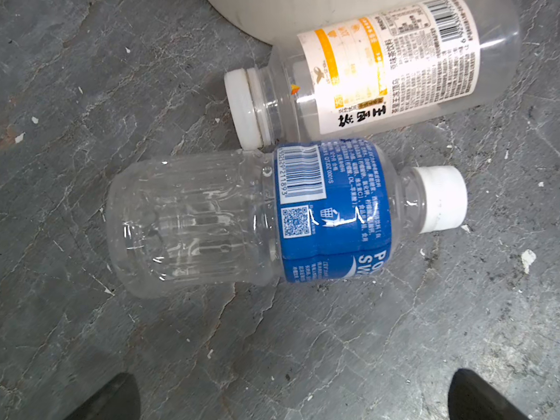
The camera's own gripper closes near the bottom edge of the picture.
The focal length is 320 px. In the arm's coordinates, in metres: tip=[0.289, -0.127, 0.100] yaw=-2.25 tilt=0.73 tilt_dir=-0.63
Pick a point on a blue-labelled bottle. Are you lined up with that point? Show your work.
Blue-labelled bottle: at (306, 211)
Going straight down, the gripper lands at: (298, 352)
Offset right in the image: about 0.005 m
Offset up in the image: about 0.058 m
Image right, in the arm's axes = (cos(yaw), sin(yaw)) = (cos(-2.25), sin(-2.25)) = (-0.628, -0.778)
Image up, in the arm's axes = (-sin(yaw), cos(yaw)) = (0.778, -0.628)
Move = offset right * image right + offset up * image up = 0.005 * (-0.628, -0.778) + 0.058 * (0.778, -0.628) = (0.042, -0.040) m
New position = tip + move = (0.289, -0.127) + (0.042, -0.040) = (0.331, -0.167) m
Distance to move = sqrt(0.042^2 + (-0.040)^2) = 0.058 m
Lined up (within 0.02 m)? 0.058 >= 0.02, so no
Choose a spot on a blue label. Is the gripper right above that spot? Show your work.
Blue label: at (332, 194)
Going straight down, the gripper lands at: (298, 352)
Offset right in the image: about 0.015 m
Offset up in the image: about 0.065 m
Image right, in the arm's axes = (cos(yaw), sin(yaw)) = (cos(-2.25), sin(-2.25)) = (-0.628, -0.778)
Image up, in the arm's axes = (-sin(yaw), cos(yaw)) = (0.778, -0.628)
Move = offset right * image right + offset up * image up = 0.015 * (-0.628, -0.778) + 0.065 * (0.778, -0.628) = (0.041, -0.052) m
New position = tip + move = (0.289, -0.127) + (0.041, -0.052) = (0.330, -0.179) m
Distance to move = sqrt(0.041^2 + (-0.052)^2) = 0.066 m
Lined up (within 0.02 m)? 0.066 >= 0.02, so no
